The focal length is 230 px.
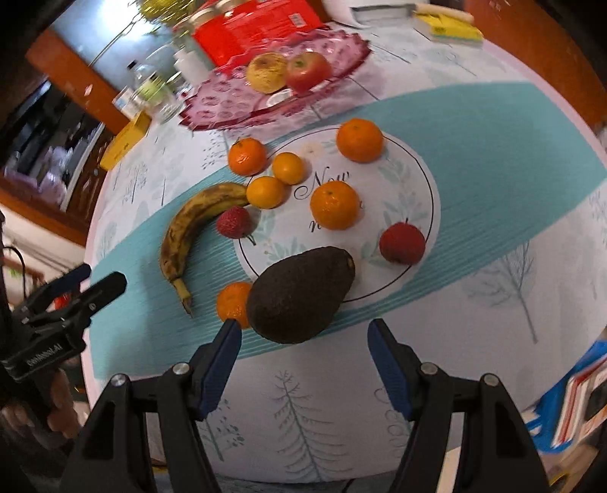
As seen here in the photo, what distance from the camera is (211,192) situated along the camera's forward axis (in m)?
0.223

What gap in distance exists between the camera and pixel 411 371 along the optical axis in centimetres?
6.6

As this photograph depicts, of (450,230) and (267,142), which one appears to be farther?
(267,142)

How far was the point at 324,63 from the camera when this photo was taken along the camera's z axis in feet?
0.689

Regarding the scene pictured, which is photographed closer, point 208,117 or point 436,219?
point 436,219

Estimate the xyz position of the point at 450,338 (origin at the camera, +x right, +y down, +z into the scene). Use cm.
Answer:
(11.0, 5.9, 14.4)

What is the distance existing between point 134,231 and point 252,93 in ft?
0.989

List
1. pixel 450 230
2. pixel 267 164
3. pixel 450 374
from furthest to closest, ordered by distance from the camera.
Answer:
pixel 267 164, pixel 450 230, pixel 450 374

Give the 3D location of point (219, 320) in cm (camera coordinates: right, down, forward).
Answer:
(-8.2, 5.7, 20.8)

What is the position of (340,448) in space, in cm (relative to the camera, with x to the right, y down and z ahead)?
(2.9, 15.1, 14.1)

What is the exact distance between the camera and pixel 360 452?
0.134m

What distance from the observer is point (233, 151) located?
0.225m

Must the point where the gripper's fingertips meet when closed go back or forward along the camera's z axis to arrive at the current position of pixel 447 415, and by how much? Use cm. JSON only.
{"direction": "back", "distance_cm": 8.5}

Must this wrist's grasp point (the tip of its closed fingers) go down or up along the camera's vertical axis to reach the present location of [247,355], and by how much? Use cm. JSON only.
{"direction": "down", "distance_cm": 4.7}

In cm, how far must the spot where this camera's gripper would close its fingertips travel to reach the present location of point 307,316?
0.9

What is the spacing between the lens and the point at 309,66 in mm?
205

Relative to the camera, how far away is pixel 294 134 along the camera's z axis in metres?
0.253

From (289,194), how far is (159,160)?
31.8cm

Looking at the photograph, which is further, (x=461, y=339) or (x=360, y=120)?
(x=360, y=120)

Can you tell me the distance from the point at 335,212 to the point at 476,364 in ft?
0.543

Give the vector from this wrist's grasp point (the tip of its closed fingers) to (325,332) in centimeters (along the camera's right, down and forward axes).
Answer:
(1.5, 1.9, 4.7)

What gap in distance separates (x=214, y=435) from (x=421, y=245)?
256 mm

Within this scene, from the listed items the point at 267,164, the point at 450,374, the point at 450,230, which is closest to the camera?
the point at 450,374

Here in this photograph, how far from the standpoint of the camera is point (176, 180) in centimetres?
30.4

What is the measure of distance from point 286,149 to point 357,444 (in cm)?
30.4

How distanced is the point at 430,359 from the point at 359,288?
0.081 m

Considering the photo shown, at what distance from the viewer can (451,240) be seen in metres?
0.164
